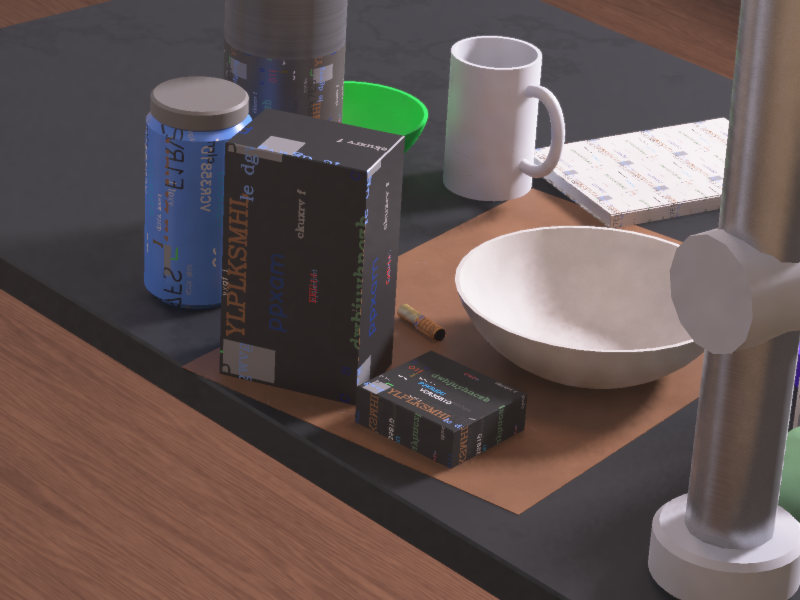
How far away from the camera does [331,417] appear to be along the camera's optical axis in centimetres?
177.8

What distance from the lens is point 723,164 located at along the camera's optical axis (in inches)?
84.80

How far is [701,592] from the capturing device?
1586mm

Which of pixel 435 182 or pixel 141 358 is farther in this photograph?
pixel 435 182

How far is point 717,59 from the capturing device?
4808 millimetres

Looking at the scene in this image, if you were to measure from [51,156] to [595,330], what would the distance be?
491 mm

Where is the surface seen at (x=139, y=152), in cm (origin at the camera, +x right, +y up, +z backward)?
(-20.7, 11.7, -214.7)

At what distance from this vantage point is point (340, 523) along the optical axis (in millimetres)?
3335

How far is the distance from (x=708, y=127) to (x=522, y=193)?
20.3 cm

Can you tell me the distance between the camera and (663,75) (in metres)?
2.353

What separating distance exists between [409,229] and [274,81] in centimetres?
18.2

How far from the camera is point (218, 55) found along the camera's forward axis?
7.680 ft

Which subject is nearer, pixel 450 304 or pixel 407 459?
pixel 407 459

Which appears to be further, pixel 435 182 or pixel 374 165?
pixel 435 182

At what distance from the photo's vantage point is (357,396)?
1.763 meters

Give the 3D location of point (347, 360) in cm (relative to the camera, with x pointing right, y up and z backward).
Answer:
(-3.5, -4.0, -178.0)

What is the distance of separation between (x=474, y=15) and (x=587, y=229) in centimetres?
57.4
